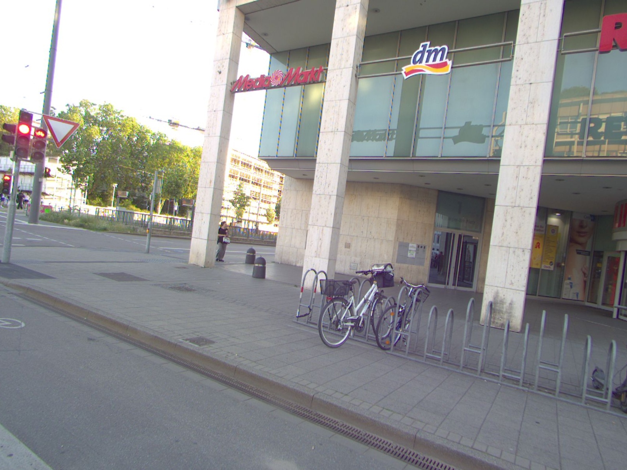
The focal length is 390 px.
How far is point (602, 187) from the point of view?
12337 mm

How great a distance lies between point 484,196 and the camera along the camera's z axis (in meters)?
17.0

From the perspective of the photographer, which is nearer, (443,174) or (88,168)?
(443,174)

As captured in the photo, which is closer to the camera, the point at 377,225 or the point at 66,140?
the point at 66,140

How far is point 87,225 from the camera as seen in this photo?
26336mm

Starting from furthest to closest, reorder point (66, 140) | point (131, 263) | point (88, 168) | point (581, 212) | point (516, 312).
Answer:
point (88, 168), point (581, 212), point (131, 263), point (66, 140), point (516, 312)

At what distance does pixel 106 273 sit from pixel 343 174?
23.1ft

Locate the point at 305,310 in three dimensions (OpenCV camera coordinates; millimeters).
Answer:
(-165, 1588, 8479)

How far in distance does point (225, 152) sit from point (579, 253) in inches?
660

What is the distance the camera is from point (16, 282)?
7.32 m

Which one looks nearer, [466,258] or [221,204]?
[221,204]

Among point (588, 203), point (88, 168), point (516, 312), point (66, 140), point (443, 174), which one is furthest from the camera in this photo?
point (88, 168)

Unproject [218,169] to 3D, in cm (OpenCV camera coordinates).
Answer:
(-347, -229, 1412)

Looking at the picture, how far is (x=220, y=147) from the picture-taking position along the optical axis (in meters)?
14.1

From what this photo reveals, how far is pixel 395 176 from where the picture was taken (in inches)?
600

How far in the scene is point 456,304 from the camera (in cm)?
1235

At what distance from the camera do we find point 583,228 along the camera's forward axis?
18259mm

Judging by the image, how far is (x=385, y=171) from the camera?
47.9ft

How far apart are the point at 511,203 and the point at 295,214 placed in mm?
11603

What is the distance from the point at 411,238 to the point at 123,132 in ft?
253

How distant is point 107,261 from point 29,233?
8662 mm

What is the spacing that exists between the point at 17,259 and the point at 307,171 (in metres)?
10.5

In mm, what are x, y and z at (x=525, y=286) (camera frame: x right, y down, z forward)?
(4771, 1126, 8679)
